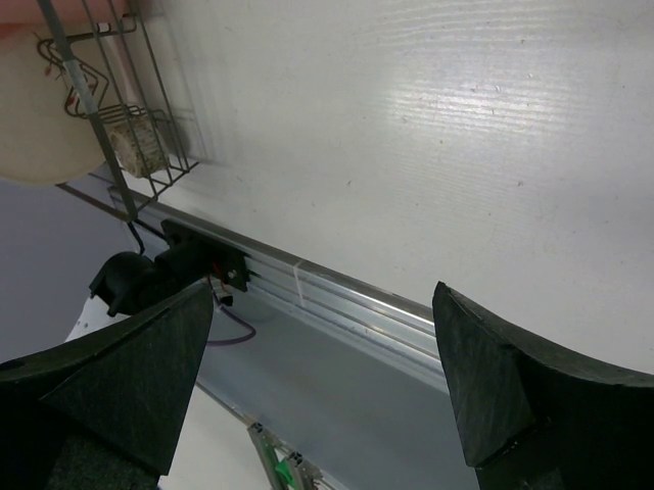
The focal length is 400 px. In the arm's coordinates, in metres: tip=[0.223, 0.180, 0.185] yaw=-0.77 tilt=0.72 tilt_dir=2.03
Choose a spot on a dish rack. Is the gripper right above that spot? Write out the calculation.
Dish rack: pixel (87, 101)
Spot straight below the gripper: (501, 145)
Error right in the image ≈ -0.333 m
Error up in the image ≈ -0.009 m (measured parallel to the ground, though from here the point appears above the landing spot)
Image right, in the arm's axes = (cos(yaw), sin(yaw)) = (cos(-0.77), sin(-0.77)) = (0.718, -0.696)
Image up, in the arm's axes = (-sin(yaw), cos(yaw)) = (0.696, 0.718)
Move = error right · image right + error up · image up = -0.333 · (0.718, -0.696) + (-0.009) · (0.696, 0.718) = (-0.245, 0.225) m
New position = tip + move = (0.223, 0.180) + (-0.245, 0.225) = (-0.022, 0.405) m
Distance to move = √((-0.245)² + 0.225²) = 0.333 m
Lined up (within 0.02 m)? 0.333 ≥ 0.02, so no
